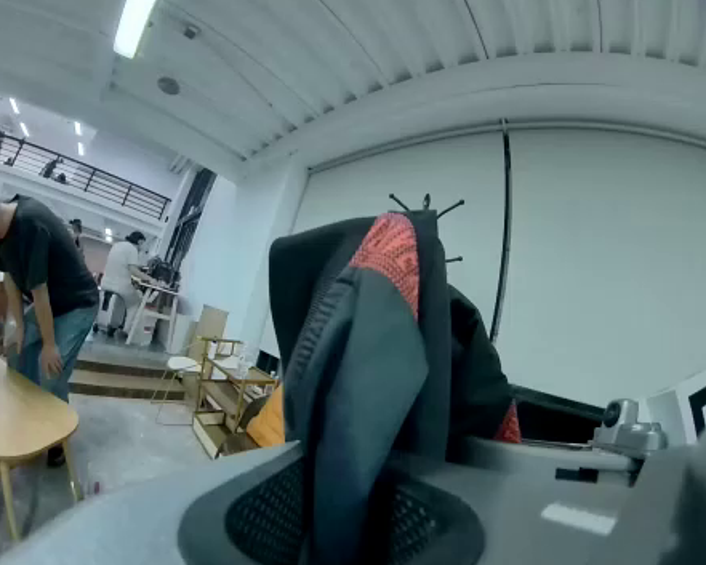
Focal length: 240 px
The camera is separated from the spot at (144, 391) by 160.6 cm.
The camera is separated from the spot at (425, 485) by 5.4 cm.
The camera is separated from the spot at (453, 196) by 143.4 cm.
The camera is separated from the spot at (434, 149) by 163.4 cm.
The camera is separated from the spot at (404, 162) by 175.1 cm.
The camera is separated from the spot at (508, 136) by 134.6 cm.
